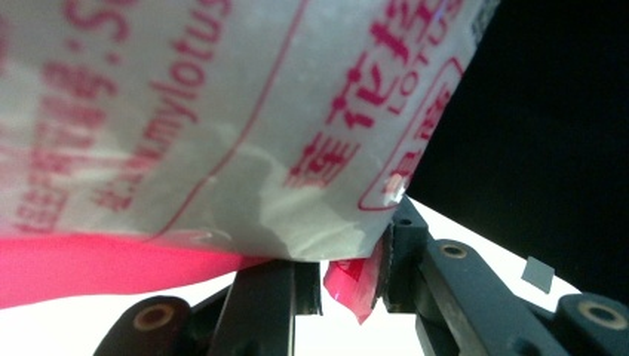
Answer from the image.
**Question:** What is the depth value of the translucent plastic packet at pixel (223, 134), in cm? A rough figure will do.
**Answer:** About 5 centimetres.

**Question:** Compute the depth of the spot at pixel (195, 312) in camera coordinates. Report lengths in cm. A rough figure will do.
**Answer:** About 6 centimetres.

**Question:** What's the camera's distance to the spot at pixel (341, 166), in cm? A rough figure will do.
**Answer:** About 7 centimetres.

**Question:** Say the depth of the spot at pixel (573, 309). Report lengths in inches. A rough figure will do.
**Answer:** About 2 inches.

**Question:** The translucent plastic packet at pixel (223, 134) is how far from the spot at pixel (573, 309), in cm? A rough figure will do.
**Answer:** About 7 centimetres.

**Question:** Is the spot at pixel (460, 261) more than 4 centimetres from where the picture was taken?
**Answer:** Yes.

